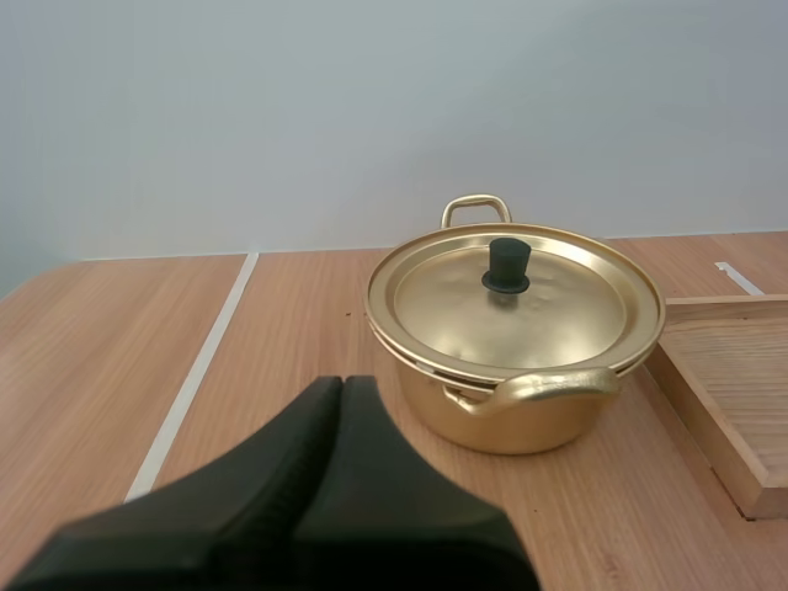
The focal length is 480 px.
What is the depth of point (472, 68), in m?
0.41
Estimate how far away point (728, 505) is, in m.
0.24
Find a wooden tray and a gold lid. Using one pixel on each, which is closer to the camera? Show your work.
Wooden tray: at (718, 363), depth ≈ 32.9 cm
Gold lid: at (589, 310), depth ≈ 27.1 cm
Depths: 27.1 < 32.9
Closer to the camera: gold lid
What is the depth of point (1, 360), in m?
0.36
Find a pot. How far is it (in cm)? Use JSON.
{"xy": [512, 325], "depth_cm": 25.7}
